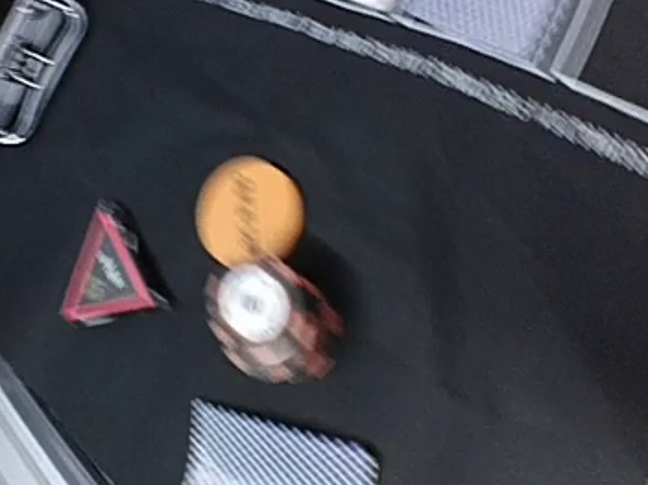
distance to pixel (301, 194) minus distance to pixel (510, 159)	0.039 metres
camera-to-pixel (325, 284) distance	0.255 metres
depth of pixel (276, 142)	0.280 metres
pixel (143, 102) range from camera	0.326 metres
